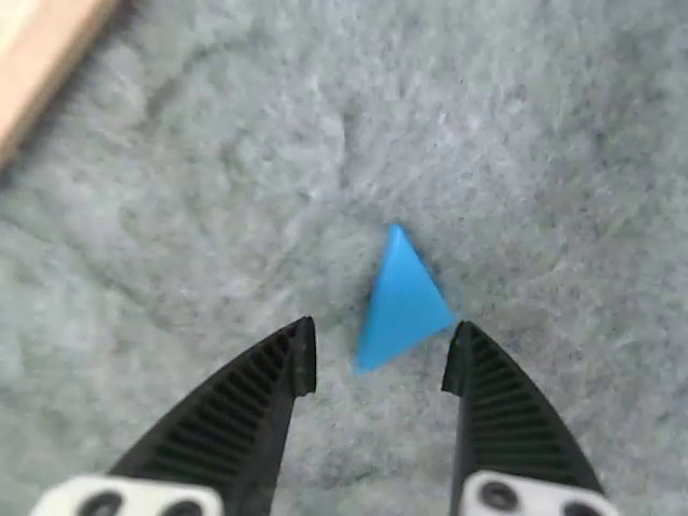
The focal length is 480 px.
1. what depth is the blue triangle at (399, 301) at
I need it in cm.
13.9 centimetres.
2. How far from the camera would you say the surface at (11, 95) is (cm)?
11.7 centimetres.
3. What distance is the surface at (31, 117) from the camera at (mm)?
120 millimetres.
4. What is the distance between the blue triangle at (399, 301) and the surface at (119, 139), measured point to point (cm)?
8.6 centimetres.
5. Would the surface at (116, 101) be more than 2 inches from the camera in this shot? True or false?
True.
